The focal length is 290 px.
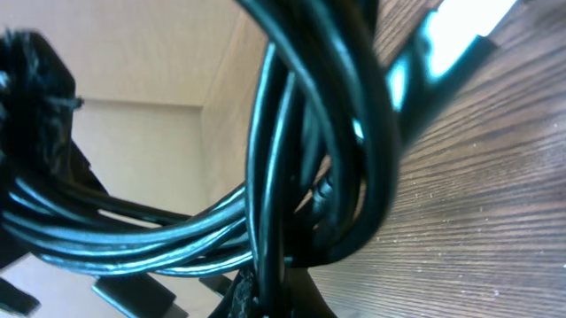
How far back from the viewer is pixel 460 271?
0.650ft

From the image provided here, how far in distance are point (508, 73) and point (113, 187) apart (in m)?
0.91

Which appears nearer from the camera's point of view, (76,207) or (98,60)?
(76,207)

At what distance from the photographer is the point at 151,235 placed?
79 millimetres

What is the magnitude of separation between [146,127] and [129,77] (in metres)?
0.21

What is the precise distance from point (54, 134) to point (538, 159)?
21.5 cm

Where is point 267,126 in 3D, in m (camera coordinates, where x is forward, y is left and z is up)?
(0.060, 0.003, 0.007)

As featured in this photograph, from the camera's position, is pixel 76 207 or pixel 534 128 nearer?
pixel 76 207

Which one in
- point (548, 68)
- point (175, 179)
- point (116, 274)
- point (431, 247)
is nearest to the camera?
point (116, 274)

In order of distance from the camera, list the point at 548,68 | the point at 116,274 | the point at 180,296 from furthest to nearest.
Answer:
the point at 180,296
the point at 548,68
the point at 116,274

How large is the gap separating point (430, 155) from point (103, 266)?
212 millimetres

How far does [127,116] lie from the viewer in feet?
2.94

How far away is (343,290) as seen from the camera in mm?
315

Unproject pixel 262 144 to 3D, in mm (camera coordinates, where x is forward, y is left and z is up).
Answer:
(62, 4, 3)

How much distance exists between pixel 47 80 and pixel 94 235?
0.04m

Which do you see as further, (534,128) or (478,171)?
(478,171)

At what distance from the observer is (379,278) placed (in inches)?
10.46

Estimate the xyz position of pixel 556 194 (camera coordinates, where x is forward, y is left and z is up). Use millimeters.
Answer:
(150, -143, -19)

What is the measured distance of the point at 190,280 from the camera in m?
0.81

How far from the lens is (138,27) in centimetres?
58.1

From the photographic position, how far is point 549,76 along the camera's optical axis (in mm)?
151

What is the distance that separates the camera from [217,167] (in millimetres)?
789

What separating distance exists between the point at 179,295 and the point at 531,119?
2.794 ft
